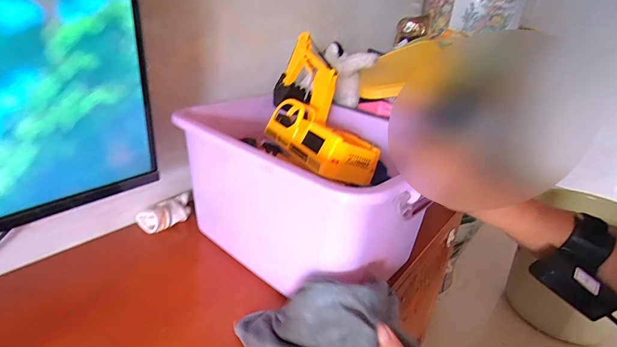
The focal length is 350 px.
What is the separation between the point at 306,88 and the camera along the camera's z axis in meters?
0.561

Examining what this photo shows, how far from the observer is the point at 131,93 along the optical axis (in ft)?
1.300

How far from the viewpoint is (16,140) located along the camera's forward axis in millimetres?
328

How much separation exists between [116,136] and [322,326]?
1.004 ft

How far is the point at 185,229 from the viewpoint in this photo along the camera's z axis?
54.9cm

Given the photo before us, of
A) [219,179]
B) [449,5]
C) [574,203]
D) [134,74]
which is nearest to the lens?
[134,74]

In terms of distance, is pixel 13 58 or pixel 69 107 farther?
pixel 69 107

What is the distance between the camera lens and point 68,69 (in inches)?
13.47

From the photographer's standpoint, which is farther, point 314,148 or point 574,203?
point 574,203

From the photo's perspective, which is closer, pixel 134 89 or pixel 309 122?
pixel 134 89

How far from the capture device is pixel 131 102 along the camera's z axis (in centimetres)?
40.0

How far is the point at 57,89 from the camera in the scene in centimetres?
34.0

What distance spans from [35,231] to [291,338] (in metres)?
0.372

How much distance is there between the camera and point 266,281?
1.465 ft

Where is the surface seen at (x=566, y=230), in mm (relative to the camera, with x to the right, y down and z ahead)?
(261, 58, 354)

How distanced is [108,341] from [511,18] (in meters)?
0.959

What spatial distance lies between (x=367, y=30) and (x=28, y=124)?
0.845 metres

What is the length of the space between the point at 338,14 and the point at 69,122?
0.762 meters

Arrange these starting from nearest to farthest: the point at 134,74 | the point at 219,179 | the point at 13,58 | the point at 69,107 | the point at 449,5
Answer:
the point at 13,58
the point at 69,107
the point at 134,74
the point at 219,179
the point at 449,5

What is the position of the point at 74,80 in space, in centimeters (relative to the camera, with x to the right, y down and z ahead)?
(-23.3, -9.3, 34.9)

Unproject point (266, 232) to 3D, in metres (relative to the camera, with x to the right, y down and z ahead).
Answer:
(-0.049, 0.070, 0.414)

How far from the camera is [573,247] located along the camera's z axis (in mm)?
346

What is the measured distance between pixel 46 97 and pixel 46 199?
4.22 inches
